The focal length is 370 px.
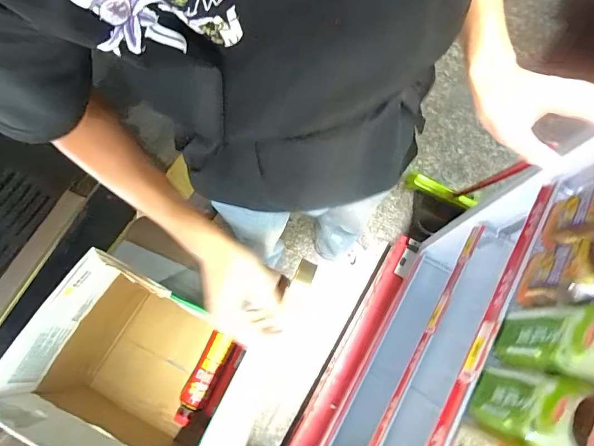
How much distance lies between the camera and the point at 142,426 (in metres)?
0.858

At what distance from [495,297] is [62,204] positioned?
91.7 cm

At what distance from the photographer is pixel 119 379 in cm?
89.9

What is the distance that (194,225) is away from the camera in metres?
0.447

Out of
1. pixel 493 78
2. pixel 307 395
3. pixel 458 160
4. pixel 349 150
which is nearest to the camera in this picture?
pixel 493 78

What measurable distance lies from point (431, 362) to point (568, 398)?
0.604m

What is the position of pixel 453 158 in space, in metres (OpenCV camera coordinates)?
(0.717, -0.295, 1.683)

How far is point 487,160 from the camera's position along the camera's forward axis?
166.0cm

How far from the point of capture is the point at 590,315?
38.4 cm

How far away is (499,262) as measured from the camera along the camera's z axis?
0.893m

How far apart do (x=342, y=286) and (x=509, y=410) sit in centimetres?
111.9

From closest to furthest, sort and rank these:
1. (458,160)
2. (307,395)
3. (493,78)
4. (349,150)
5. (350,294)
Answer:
(493,78), (349,150), (307,395), (350,294), (458,160)

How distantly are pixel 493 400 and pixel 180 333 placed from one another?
77.8 centimetres

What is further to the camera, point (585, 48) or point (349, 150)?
point (585, 48)

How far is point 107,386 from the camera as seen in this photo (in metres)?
0.881

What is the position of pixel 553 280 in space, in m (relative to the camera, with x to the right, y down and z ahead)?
(0.328, 0.074, 0.469)

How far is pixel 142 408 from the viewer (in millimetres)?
881

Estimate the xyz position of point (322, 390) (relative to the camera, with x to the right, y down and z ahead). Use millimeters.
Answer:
(84, 546, 1197)

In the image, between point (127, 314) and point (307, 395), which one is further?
point (307, 395)

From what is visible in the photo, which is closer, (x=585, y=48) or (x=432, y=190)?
(x=432, y=190)

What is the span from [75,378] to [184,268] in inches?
14.53

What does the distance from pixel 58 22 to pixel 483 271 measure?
976 millimetres

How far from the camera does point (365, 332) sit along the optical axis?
1224 mm
